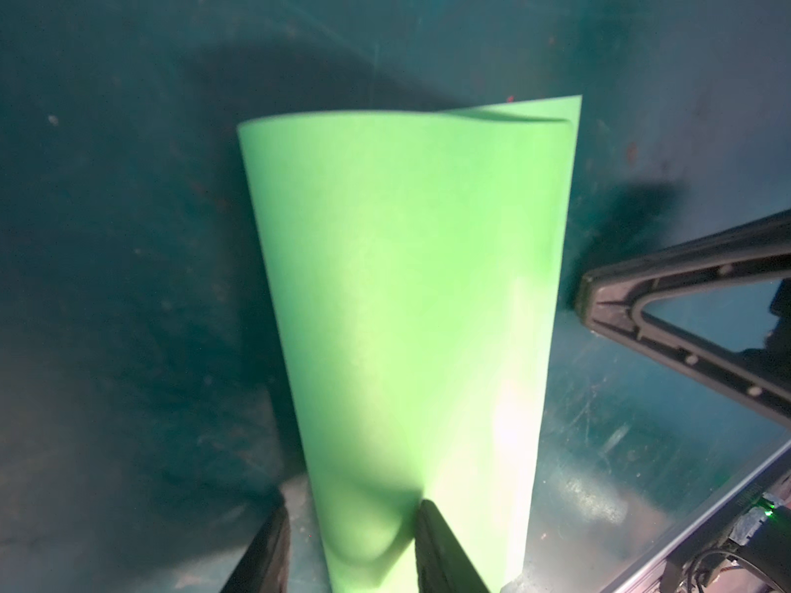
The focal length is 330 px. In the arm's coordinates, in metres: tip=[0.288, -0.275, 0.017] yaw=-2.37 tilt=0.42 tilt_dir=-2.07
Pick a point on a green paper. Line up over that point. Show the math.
Green paper: at (410, 211)
Spot straight below the gripper: (351, 505)
Error right in the image ≈ 0.011 m
Error up in the image ≈ 0.074 m
Image right, in the arm's axes = (cos(yaw), sin(yaw)) = (cos(-2.37), sin(-2.37)) = (-0.717, -0.697)
Image up, in the arm's axes = (-sin(yaw), cos(yaw)) = (0.697, -0.717)
Move = error right × image right + error up × image up = 0.011 × (-0.717, -0.697) + 0.074 × (0.697, -0.717) = (0.044, -0.061) m
Goal = tip + move = (0.288, -0.275) + (0.044, -0.061) = (0.332, -0.336) m
Distance to move = √(0.044² + (-0.061)²) = 0.075 m
Lined up before moving (within 0.02 m)? 0.075 ≥ 0.02, so no
